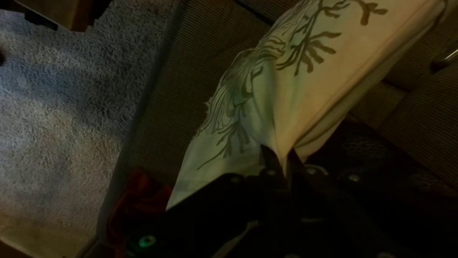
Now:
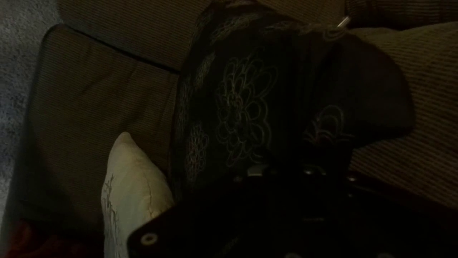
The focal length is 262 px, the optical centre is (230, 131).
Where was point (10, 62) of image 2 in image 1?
[105, 13]
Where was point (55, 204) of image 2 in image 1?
[171, 158]
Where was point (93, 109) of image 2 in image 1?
[222, 72]
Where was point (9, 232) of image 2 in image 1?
[124, 177]
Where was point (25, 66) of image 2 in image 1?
[119, 19]
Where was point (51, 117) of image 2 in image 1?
[181, 76]
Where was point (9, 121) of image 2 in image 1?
[98, 71]
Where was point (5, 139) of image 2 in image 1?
[92, 89]
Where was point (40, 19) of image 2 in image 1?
out of view
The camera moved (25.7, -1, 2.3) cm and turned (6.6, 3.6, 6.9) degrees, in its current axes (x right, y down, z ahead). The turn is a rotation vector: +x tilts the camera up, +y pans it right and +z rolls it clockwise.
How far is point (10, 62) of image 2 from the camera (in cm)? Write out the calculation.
Same point in image 1: (105, 13)
Lens distortion: small
Corrected for the turn = (105, 13) rotated by (-6.6, -3.6, -6.9) degrees = (78, 61)
Shift in x = 78 − 10 = 68 px
Pixels from centre = 78 − 230 = -152 px
Depth = (focal length × move right − pixels from centre × move ahead) ÷ shift = (262 × 25.7 − (-152) × 2.3) ÷ 68 = (6733.4 − (-349.6)) ÷ 68 = 7083 ÷ 68 = 104.2 cm
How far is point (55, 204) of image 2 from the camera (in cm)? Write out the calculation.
Same point in image 1: (171, 158)
Lens distortion: small
Corrected for the turn = (171, 158) rotated by (-6.6, -3.6, -6.9) degrees = (158, 198)
Shift in x = 158 − 55 = 103 px
Pixels from centre = 158 − 230 = -72 px
Depth = (focal length × move right − pixels from centre × move ahead) ÷ shift = (262 × 25.7 − (-72) × 2.3) ÷ 103 = (6733.4 − (-165.6)) ÷ 103 = 6899 ÷ 103 = 67.0 cm
